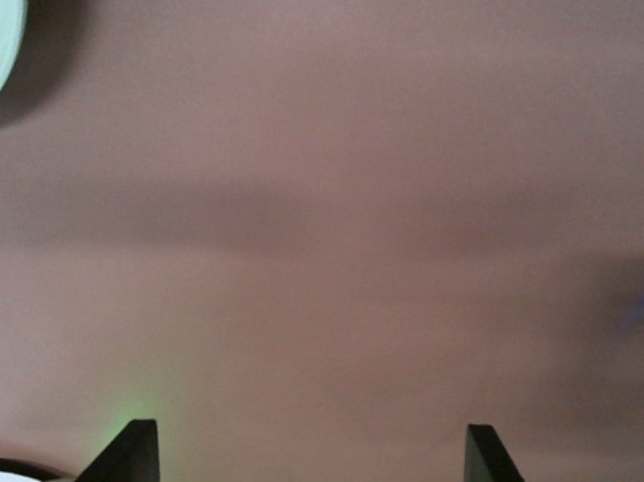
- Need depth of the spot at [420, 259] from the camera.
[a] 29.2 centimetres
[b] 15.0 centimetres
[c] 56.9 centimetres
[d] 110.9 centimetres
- a
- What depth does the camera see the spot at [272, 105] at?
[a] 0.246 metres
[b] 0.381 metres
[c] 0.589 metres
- a
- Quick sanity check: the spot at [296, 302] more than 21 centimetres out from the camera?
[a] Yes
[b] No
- a
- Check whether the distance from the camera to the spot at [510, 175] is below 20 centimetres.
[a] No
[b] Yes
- a
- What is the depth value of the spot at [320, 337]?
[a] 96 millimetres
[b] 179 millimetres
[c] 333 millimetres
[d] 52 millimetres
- c
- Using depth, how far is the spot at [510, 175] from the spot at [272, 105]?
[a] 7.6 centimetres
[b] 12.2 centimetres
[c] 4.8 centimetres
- b
